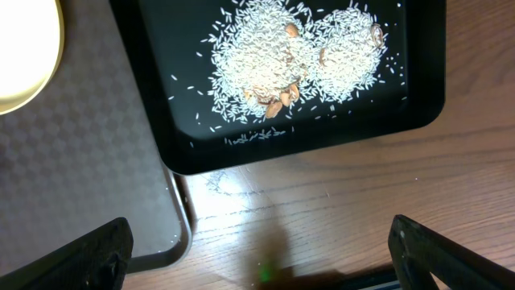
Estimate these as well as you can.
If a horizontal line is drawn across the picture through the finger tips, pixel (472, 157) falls above it.
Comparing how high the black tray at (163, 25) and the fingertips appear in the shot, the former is higher.
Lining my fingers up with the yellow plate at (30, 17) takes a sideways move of 8.1 inches left.
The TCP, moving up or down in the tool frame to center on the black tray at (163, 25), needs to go 2.8 inches up.
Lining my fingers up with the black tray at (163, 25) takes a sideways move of 3.5 inches left.
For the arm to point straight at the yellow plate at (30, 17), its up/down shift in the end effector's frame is 3.1 inches up.
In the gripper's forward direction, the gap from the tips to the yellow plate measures 7.4 inches.
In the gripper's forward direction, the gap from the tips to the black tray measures 7.8 inches.
